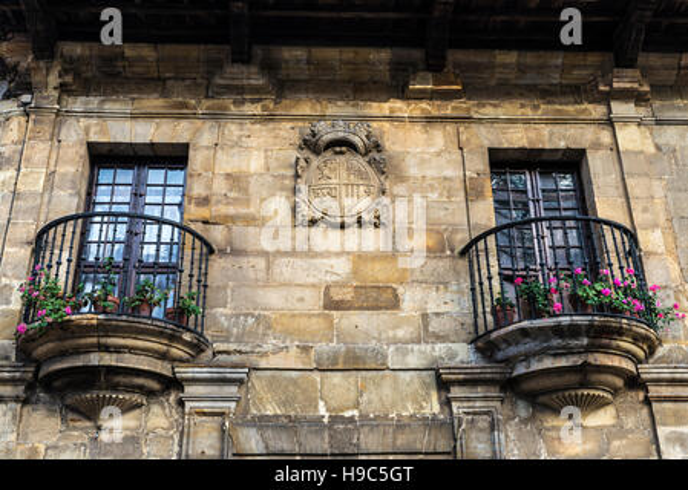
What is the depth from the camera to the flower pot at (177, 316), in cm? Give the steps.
Edges: (165, 316), (190, 316)
Real size parallel to the image plane: about 20.0 cm
Size in the image = 190 - 165 = 25 px
Focal length: about 820 px
Depth = focal length * real size / size in the image = 820 * 20.0 / 25 = 656.0 cm
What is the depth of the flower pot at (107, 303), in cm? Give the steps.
Edges: (93, 304), (119, 304)
Real size parallel to the image plane: about 20.1 cm
Size in the image = 119 - 93 = 26 px
Depth = focal length * real size / size in the image = 820 * 20.1 / 26 = 633.9 cm
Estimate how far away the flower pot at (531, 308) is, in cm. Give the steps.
Edges: (518, 312), (546, 312)
Real size parallel to the image plane: about 22.4 cm
Size in the image = 546 - 518 = 28 px
Depth = focal length * real size / size in the image = 820 * 22.4 / 28 = 656.0 cm
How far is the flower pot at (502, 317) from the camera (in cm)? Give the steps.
Edges: (492, 312), (515, 312)
Real size parallel to the image plane: about 18.5 cm
Size in the image = 515 - 492 = 23 px
Depth = focal length * real size / size in the image = 820 * 18.5 / 23 = 659.6 cm
